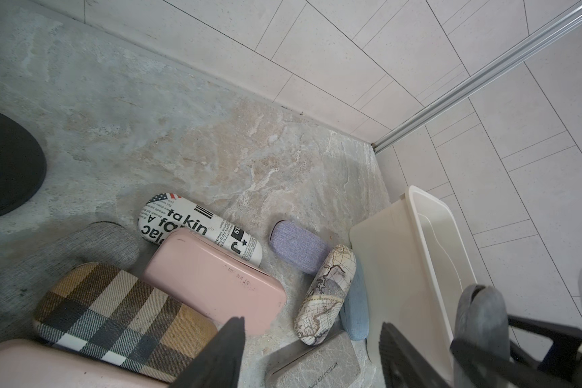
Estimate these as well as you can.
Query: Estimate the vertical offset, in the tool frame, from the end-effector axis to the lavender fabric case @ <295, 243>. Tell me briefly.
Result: You'd move 15.0 cm down.
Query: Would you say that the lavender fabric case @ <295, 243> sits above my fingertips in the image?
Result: Yes.
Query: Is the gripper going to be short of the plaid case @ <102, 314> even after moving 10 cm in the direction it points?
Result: no
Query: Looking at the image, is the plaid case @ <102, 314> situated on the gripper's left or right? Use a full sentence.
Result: Aligning the TCP with the plaid case @ <102, 314> requires a shift to the left.
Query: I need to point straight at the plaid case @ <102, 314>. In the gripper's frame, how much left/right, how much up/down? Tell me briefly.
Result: You'd move 17.4 cm left and 7.6 cm down.
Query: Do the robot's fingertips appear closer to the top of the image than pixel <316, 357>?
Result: Yes.
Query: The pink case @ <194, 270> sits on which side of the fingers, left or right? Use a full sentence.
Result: The lateral correction needed for the pink case @ <194, 270> is to the left.
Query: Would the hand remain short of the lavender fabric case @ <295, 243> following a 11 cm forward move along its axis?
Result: yes
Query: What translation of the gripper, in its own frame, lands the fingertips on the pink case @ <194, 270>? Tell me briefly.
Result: Shift 13.3 cm left, 9.4 cm down and 12.6 cm forward.
